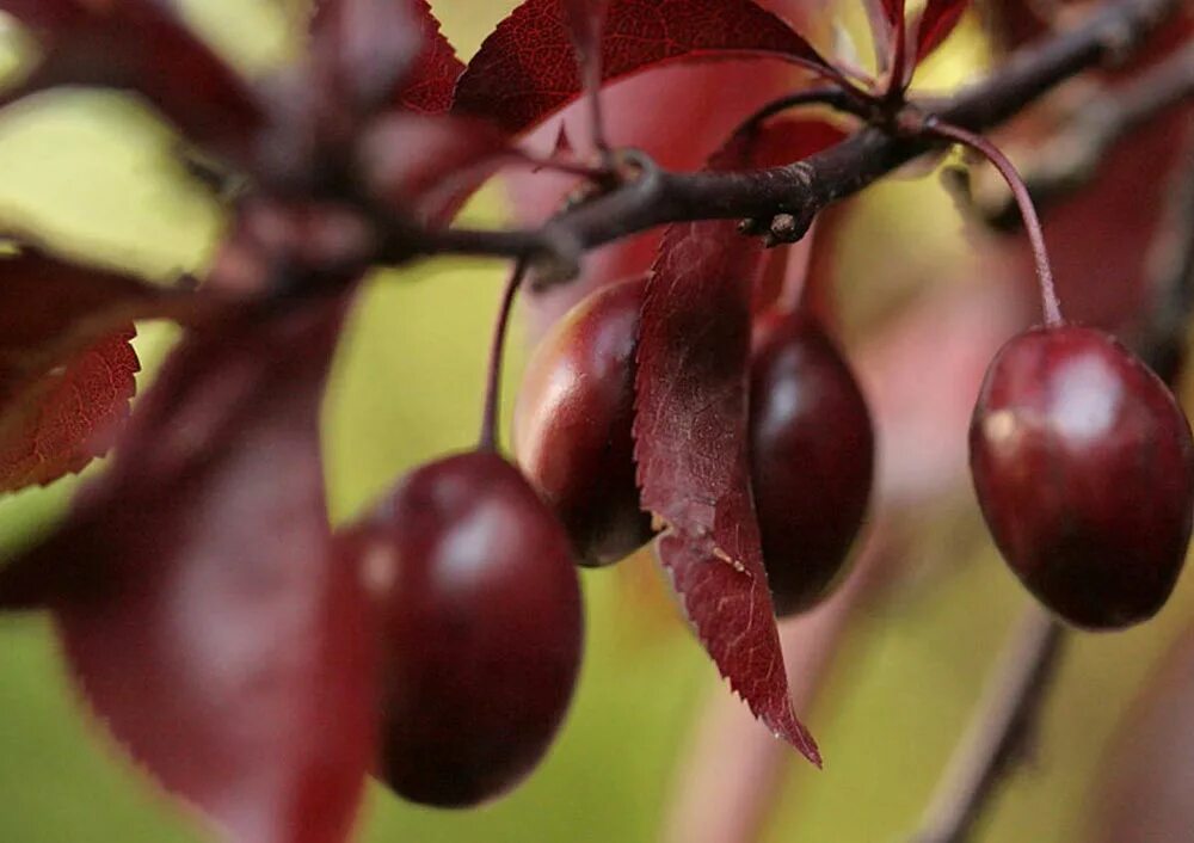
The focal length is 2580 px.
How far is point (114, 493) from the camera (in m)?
0.162
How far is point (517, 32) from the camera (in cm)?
21.5
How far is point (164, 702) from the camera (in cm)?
16.0
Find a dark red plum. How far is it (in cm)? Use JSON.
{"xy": [471, 628], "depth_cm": 17.6}
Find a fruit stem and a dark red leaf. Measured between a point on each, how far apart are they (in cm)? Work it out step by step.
Fruit stem: pixel (1022, 203), depth ≈ 21.4 cm
Dark red leaf: pixel (711, 443), depth ≈ 20.9 cm
Gap in the image plane ≈ 3.3 cm
Depth gap = 21.4 - 20.9 = 0.5 cm
Straight-line distance = √(gap in the image plane² + depth gap²) = √(3.3² + 0.5²) = 3.3 cm
